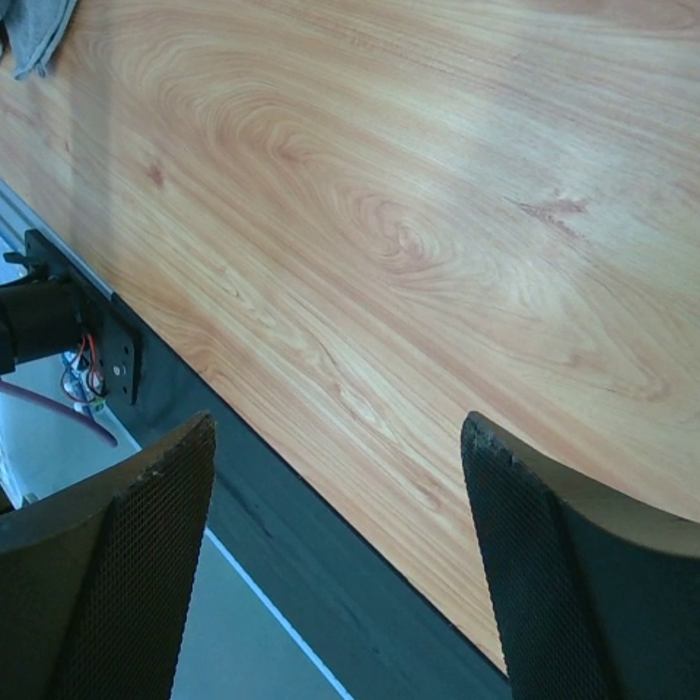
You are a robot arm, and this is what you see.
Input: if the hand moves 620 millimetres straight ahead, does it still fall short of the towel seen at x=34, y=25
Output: No
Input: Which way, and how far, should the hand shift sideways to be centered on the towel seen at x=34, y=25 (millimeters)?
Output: Left 217 millimetres
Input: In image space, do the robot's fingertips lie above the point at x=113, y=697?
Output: Yes
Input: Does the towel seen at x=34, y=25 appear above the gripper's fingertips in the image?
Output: Yes
